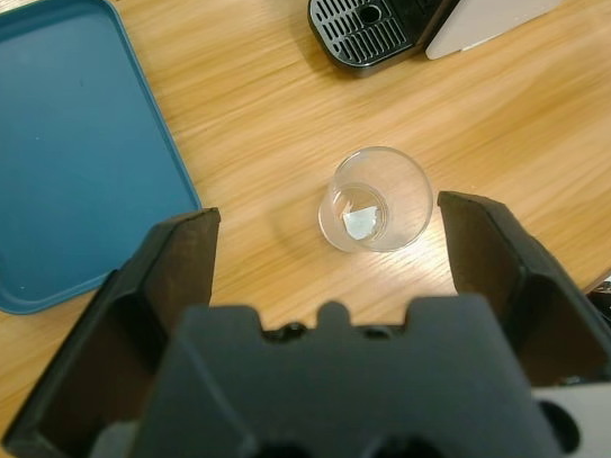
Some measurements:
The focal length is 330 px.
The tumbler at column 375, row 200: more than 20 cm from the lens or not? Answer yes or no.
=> yes
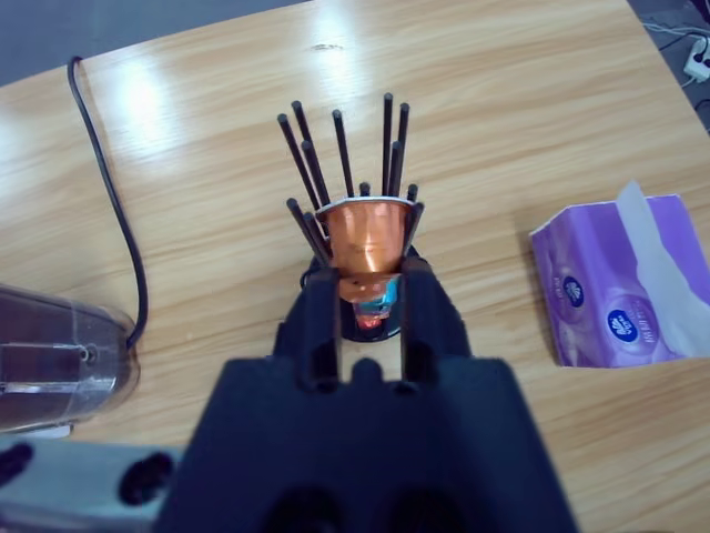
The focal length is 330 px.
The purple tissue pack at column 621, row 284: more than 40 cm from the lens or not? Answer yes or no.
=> no
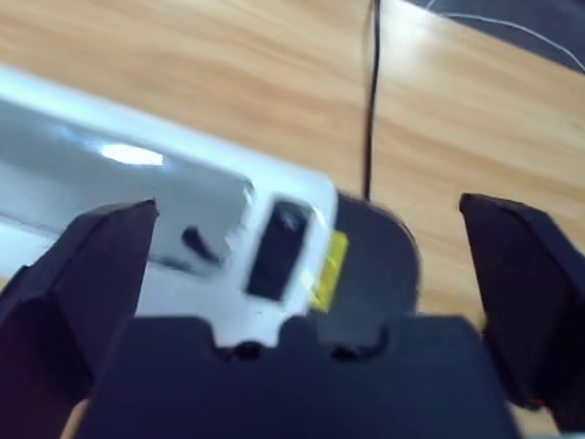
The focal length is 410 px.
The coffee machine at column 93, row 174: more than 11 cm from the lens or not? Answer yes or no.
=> yes
